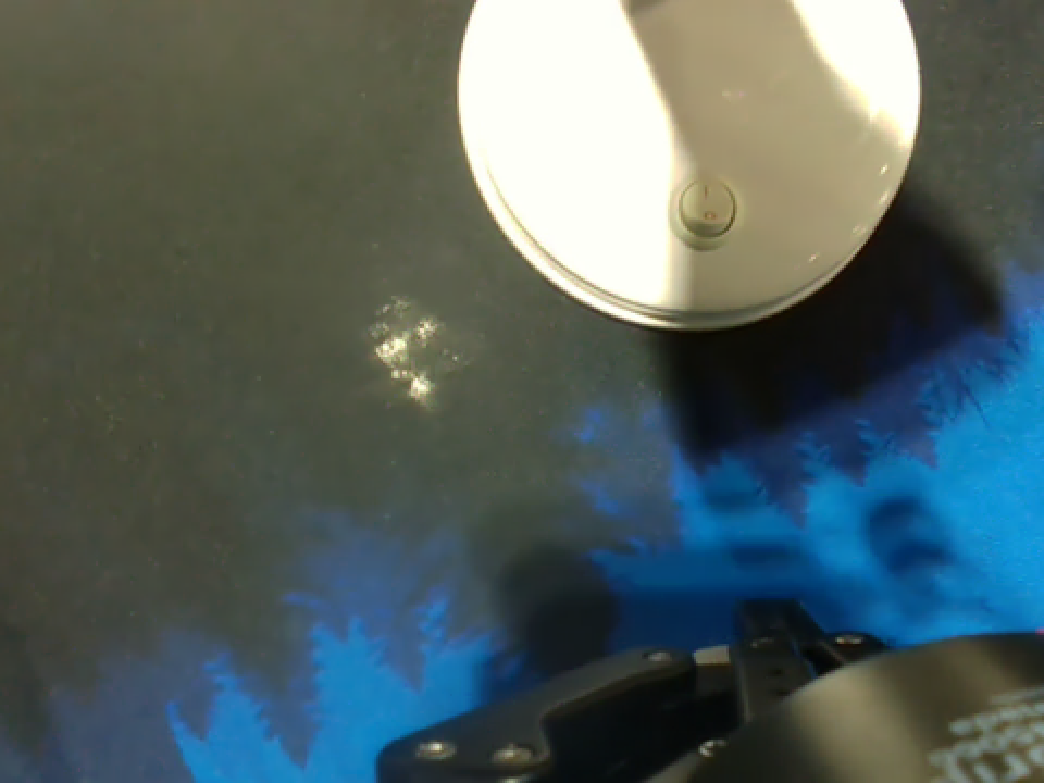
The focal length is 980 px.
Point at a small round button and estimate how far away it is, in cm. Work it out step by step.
Location: (705, 199)
Edges: (679, 209), (736, 209)
Size in the image = 736 - 679 = 57 px
Physical size: about 1.7 cm
Depth = focal length * physical size / size in the image = 980 * 1.7 / 57 = 29.2 cm
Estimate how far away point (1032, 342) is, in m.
0.332
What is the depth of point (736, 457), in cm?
31.7
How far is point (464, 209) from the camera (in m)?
0.310
